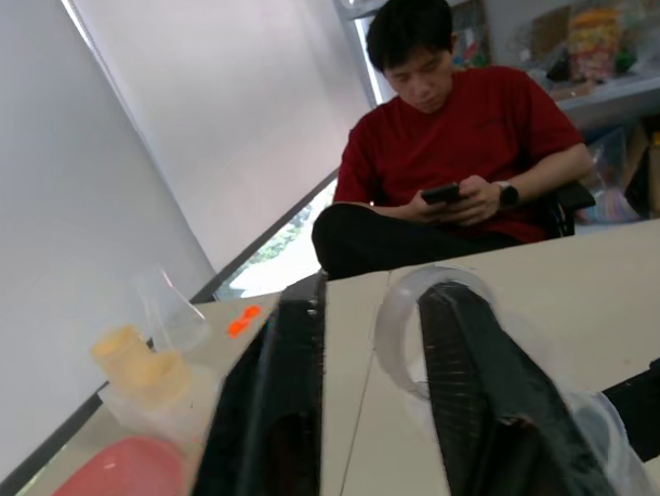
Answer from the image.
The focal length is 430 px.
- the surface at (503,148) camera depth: 1.00m.
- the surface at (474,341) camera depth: 0.07m.
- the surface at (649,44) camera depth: 1.29m.
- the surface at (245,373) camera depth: 0.07m.
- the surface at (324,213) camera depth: 0.81m.
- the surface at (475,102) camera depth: 1.02m.
